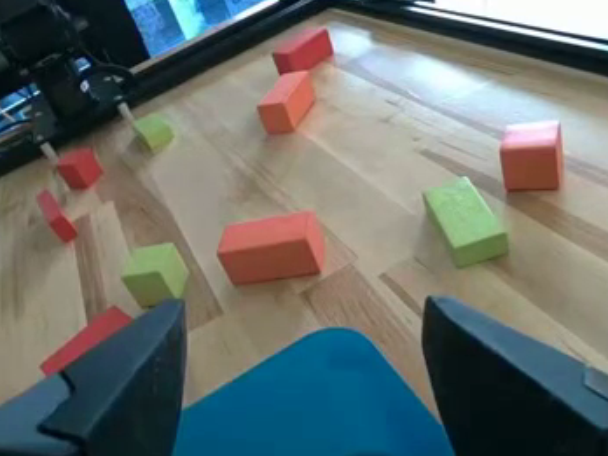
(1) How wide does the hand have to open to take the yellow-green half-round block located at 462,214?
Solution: roughly 29 mm
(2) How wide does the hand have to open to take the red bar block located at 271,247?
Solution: roughly 38 mm
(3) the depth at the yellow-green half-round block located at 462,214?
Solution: roughly 328 mm
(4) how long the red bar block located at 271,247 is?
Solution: roughly 66 mm
